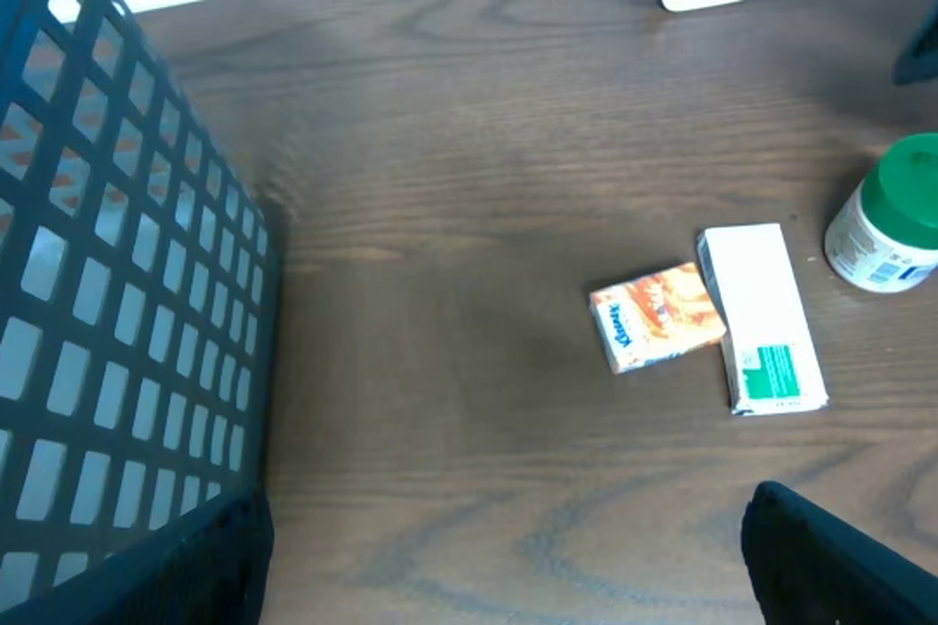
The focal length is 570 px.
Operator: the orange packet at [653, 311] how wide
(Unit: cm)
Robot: 7cm
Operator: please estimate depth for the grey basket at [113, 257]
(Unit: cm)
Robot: 24cm
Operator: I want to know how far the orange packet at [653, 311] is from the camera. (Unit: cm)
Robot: 36cm
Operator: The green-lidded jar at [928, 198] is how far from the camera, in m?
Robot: 0.31m
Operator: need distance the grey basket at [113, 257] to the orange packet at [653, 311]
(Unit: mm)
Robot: 291mm
